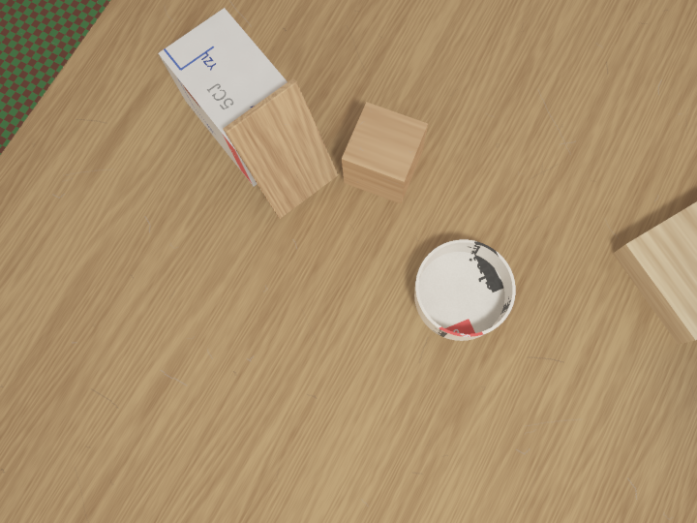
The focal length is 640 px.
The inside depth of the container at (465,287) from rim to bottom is 17 millimetres.
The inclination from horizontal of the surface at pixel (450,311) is 0 deg.
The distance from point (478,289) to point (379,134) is 99 millimetres.
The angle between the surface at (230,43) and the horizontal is 0 deg.
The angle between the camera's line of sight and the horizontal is 76 deg.
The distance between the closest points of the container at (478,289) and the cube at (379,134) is 36 millimetres.
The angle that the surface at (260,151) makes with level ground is 67 deg.
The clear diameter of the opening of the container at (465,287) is 48 millimetres.
